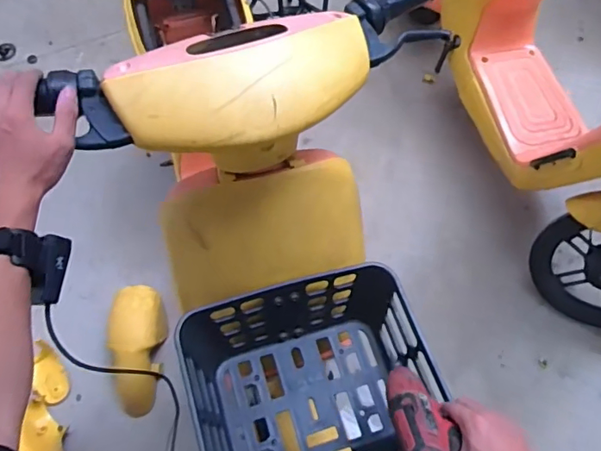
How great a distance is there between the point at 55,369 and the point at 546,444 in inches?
45.08

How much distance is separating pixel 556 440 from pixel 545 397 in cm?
9.5

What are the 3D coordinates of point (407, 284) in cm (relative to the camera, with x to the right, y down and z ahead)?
(28.6, 15.7, 138.9)

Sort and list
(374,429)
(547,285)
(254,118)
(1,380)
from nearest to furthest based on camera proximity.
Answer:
(1,380)
(254,118)
(374,429)
(547,285)

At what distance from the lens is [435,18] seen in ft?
5.124

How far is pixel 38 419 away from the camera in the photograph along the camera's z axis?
3.484 feet

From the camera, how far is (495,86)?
1.406 metres

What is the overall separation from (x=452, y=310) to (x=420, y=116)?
0.650 m

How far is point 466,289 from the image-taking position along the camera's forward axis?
4.589 ft

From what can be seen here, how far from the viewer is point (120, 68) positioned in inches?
22.00

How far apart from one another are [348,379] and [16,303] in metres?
0.449

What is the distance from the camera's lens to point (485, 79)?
1407 mm

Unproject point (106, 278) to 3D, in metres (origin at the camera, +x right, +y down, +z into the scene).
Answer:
(-0.487, 0.134, 1.321)

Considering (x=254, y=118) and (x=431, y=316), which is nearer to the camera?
(x=254, y=118)

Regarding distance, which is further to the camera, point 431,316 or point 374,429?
point 431,316

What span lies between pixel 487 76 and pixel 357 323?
0.949m

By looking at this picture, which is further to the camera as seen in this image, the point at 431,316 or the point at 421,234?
the point at 421,234

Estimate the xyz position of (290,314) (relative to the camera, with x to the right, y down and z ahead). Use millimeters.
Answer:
(-14, 126, 743)

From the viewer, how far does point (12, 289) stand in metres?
0.436

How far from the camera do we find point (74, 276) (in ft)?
4.174

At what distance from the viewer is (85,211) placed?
130.8cm

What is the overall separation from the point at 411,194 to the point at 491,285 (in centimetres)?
34.6

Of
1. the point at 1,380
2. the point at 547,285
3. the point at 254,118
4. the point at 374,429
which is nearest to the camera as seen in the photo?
the point at 1,380
